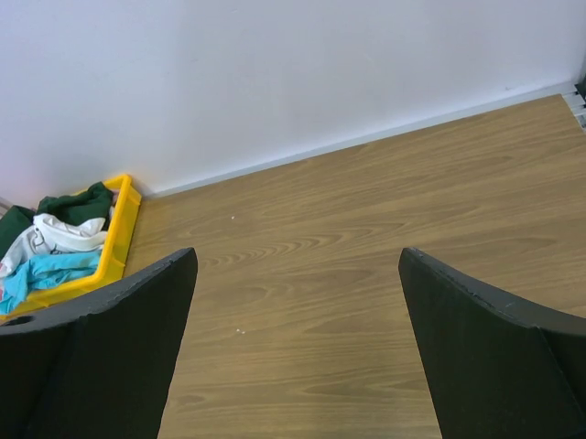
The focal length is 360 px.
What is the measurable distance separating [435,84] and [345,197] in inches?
8.79

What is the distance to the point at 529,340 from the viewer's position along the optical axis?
2.69 inches

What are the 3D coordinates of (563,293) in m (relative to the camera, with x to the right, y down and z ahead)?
(0.302, 0.108, 0.388)

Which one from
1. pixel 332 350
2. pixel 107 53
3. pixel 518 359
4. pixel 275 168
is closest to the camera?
pixel 518 359

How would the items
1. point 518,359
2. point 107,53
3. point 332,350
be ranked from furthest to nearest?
point 107,53 → point 332,350 → point 518,359

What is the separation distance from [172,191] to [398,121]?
49.3 cm

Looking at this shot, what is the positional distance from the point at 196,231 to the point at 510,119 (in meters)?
0.580

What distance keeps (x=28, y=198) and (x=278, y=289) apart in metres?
0.701

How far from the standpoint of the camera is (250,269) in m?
0.573

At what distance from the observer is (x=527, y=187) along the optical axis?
1.586ft

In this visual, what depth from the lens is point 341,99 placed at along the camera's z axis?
57.5 cm

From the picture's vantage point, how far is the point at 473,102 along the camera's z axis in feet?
1.884

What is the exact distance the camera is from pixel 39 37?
0.517 metres

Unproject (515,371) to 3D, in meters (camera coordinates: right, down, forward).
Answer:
(0.047, 0.037, 0.073)

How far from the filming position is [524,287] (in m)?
0.405

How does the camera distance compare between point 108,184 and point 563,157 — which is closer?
point 563,157

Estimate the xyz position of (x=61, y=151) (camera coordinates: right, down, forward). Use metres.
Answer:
(-0.475, -0.096, 0.700)

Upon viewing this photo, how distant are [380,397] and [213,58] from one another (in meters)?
0.512

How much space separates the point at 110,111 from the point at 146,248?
265 mm

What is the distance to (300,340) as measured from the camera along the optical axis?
1.539 feet

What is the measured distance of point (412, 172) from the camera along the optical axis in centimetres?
57.2

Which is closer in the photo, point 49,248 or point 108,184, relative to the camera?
point 49,248
